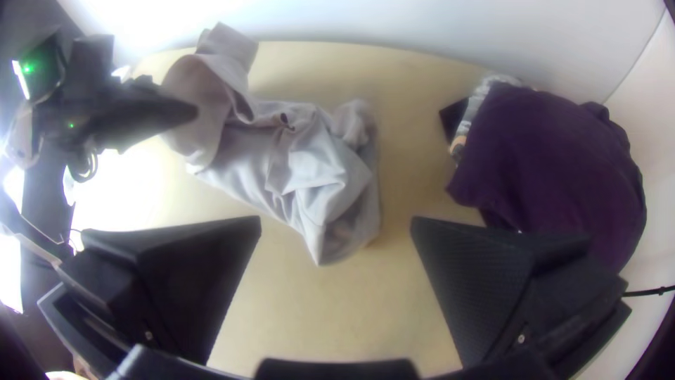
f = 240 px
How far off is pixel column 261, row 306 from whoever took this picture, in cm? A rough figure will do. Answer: 28 cm
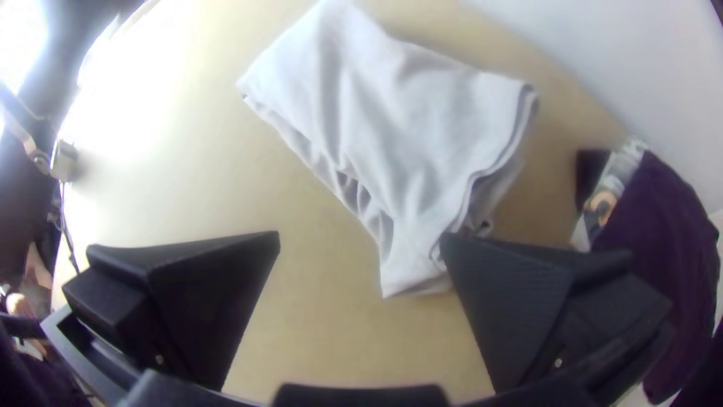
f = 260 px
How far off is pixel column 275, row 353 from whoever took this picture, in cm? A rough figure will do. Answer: 19 cm
